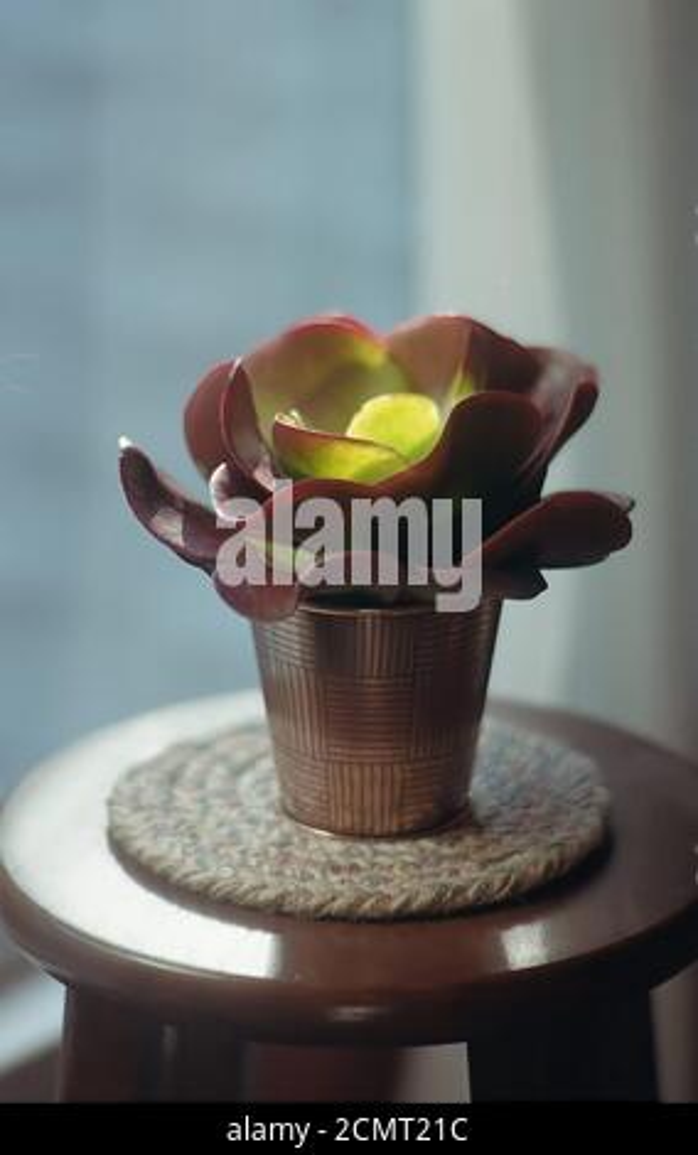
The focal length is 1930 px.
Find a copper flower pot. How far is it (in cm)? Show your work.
Pixel: (374, 713)
Edge pixels: (318, 826), (428, 608)
Apparent size = √((428 − 318)² + (826 − 608)²) = 244 px
Physical size ≈ 9.7 cm
Distance from the camera = focal length × physical size ÷ apparent size = 1930 × 9.7 ÷ 244 = 76.7 cm
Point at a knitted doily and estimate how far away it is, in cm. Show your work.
Pixel: (355, 878)
Edge pixels: (109, 829), (605, 824)
Apparent size = √((605 − 109)² + (829 − 824)²) = 496 px
Physical size ≈ 20.0 cm
Distance from the camera = focal length × physical size ÷ apparent size = 1930 × 20.0 ÷ 496 = 77.8 cm
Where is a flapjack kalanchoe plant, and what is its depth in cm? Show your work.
Pixel: (382, 640)
Edge pixels: (352, 831), (401, 325)
Apparent size = √((401 − 352)² + (831 − 325)²) = 508 px
Physical size ≈ 20.0 cm
Distance from the camera = focal length × physical size ÷ apparent size = 1930 × 20.0 ÷ 508 = 76.0 cm
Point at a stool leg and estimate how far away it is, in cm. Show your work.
Pixel: (571, 1055)
Edge pixels: (470, 1072), (652, 1043)
Apparent size = √((652 − 470)² + (1072 − 1043)²) = 184 px
Physical size ≈ 7.6 cm
Distance from the camera = focal length × physical size ÷ apparent size = 1930 × 7.6 ÷ 184 = 79.7 cm
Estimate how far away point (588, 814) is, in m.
0.80
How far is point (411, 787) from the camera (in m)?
0.77
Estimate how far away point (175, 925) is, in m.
0.72
